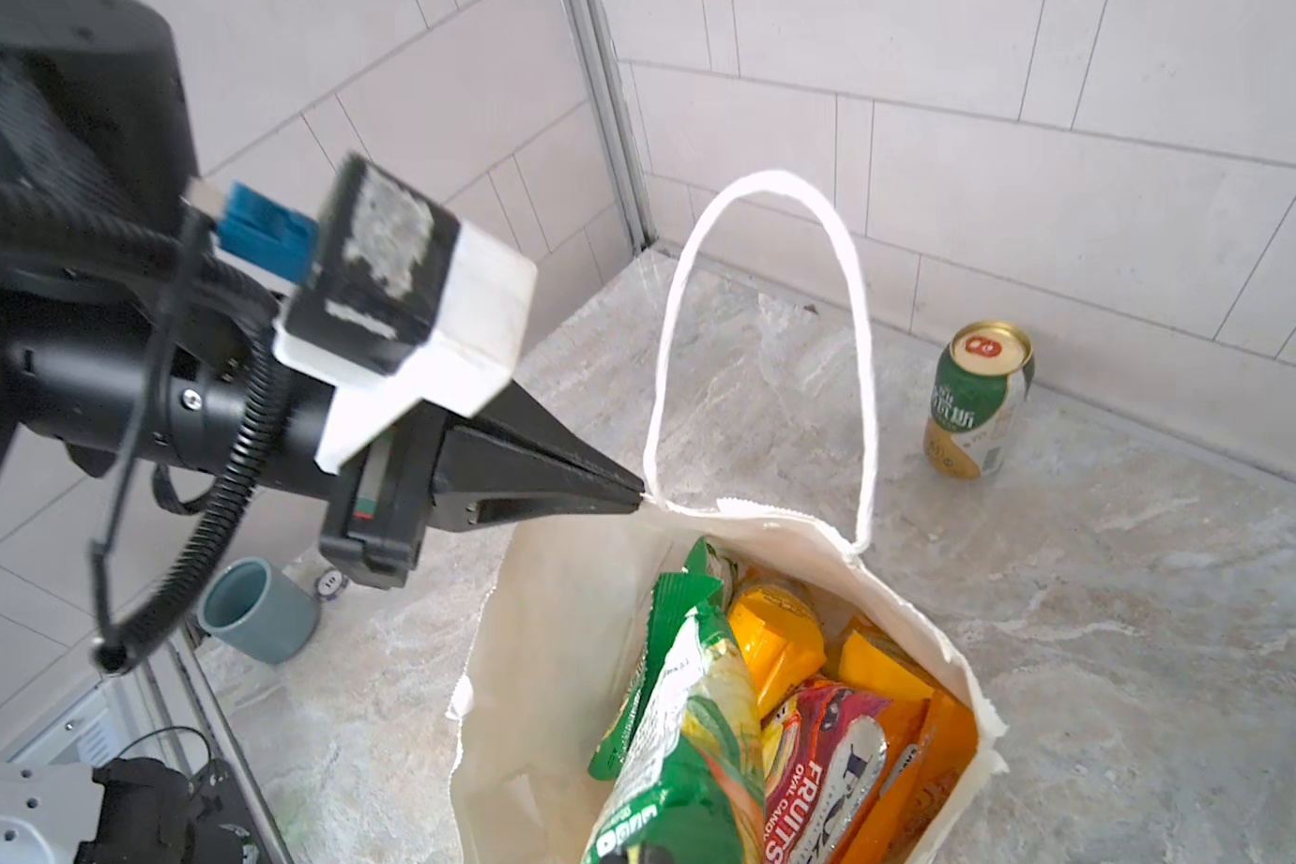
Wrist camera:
To grasp the can located at (987, 360), what opening width is needed? 6.3 cm.
